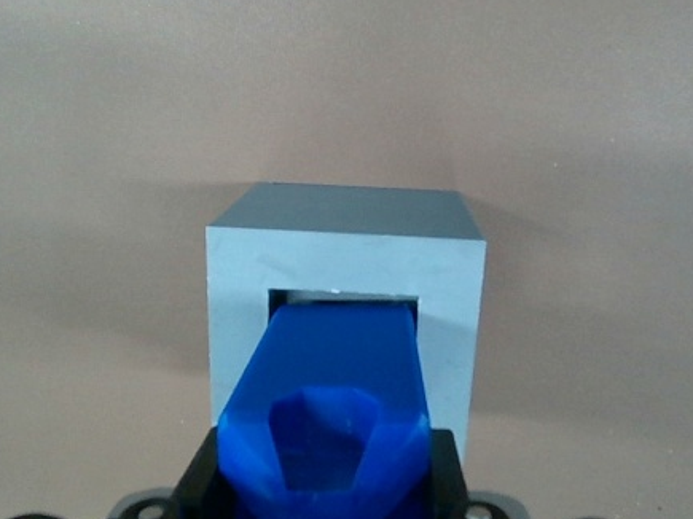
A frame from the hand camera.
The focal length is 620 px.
**What's the camera depth reading for point (190, 478) in centimeters? Leave out the unit.**
12.6

**What's the camera's distance to point (128, 269) in centimeters? Leave out the unit.**
28.8

**How far is point (636, 515) to point (128, 269) in centimeters? Leave out the unit.**
28.4

**which one closer to camera, point (260, 230) or point (595, 58)?**
point (260, 230)

**Please tell me the depth of point (636, 515) as seen from the camera. Report lengths in centimeters. Leave out the unit.**
31.6

**what depth is point (588, 309) at
Report lengths in centimeters. Leave out the unit.**
28.3

**Depth reading at point (599, 238) in centimeters? Leave out the unit.**
27.2

